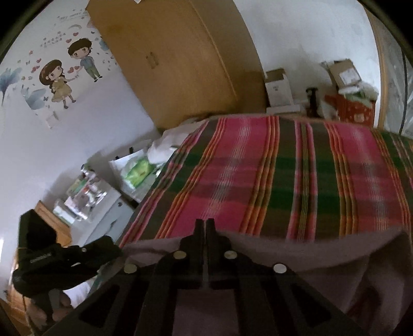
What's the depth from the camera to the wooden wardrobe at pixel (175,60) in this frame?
0.653 m
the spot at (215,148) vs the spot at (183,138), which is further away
the spot at (183,138)
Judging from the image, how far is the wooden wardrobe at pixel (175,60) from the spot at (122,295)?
0.929 m
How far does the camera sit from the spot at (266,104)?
1.036 m
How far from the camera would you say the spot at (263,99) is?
0.987 m
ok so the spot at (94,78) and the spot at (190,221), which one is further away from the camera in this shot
the spot at (94,78)
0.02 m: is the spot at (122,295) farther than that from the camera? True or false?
true
